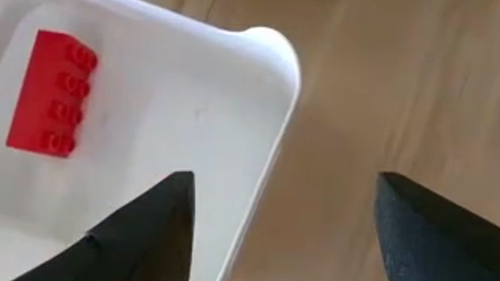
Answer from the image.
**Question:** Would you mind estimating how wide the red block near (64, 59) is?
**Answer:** 1.3 in

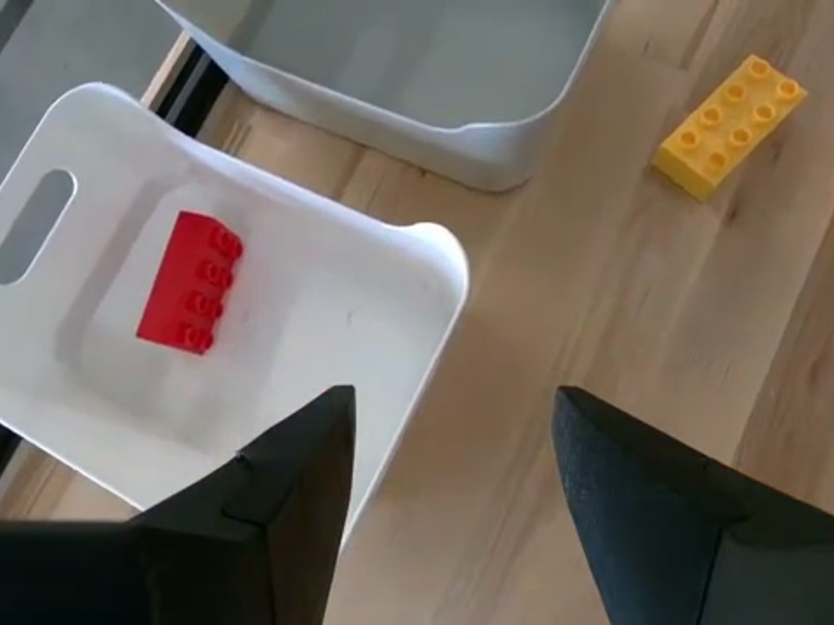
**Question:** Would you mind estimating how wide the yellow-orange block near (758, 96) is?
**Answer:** 1.2 in

